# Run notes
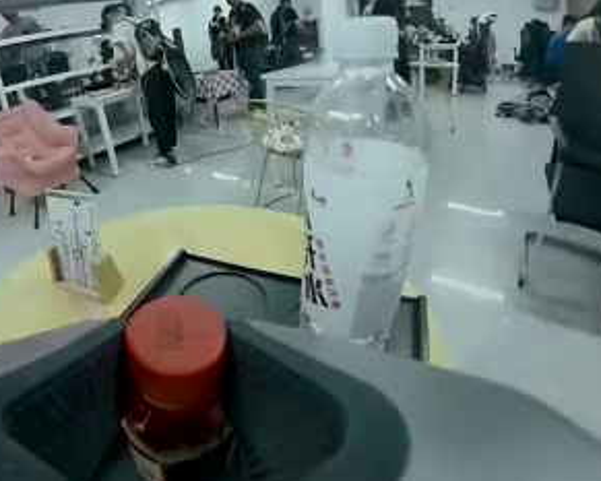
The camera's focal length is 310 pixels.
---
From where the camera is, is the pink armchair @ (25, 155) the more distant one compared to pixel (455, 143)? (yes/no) No
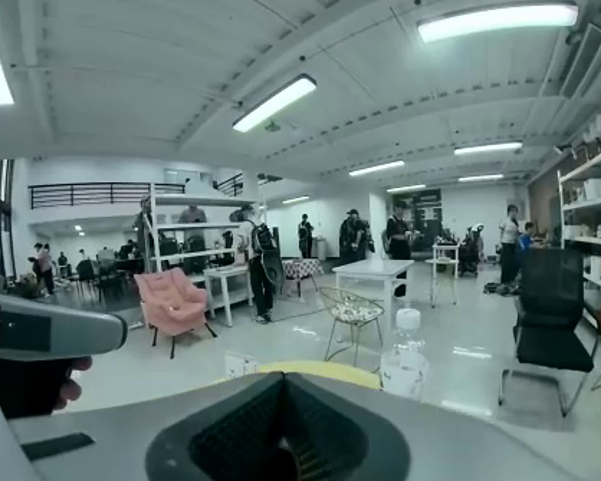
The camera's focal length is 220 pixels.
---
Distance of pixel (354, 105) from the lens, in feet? 9.5
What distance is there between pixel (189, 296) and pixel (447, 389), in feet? 9.1
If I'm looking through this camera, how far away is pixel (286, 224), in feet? 20.5
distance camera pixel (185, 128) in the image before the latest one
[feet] 11.7
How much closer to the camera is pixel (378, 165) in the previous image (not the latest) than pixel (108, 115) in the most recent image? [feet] 6.3
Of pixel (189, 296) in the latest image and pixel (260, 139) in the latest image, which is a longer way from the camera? pixel (260, 139) in the latest image
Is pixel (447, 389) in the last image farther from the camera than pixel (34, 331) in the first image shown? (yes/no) Yes
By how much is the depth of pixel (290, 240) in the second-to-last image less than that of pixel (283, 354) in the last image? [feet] 4.9
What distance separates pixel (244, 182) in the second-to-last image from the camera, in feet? 7.8
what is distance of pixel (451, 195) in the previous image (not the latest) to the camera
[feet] 7.1
